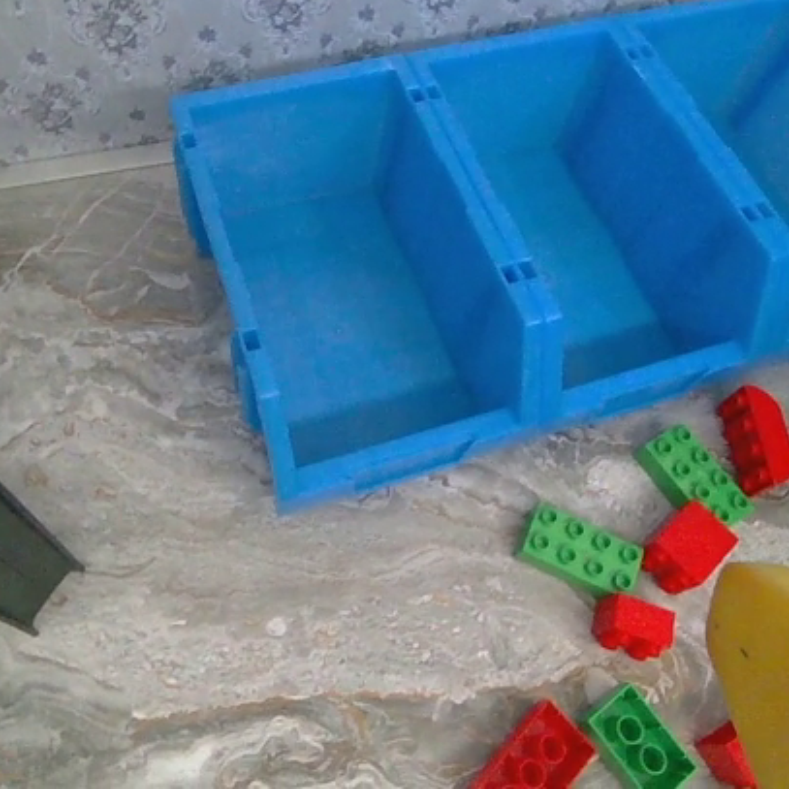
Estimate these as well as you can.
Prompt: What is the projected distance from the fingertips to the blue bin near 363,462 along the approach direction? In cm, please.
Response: Approximately 26.8 cm.

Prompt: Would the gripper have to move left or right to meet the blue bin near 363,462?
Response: Right for the blue bin near 363,462.

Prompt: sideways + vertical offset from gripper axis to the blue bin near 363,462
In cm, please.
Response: It's 2.2 cm to the right and 17.0 cm down.

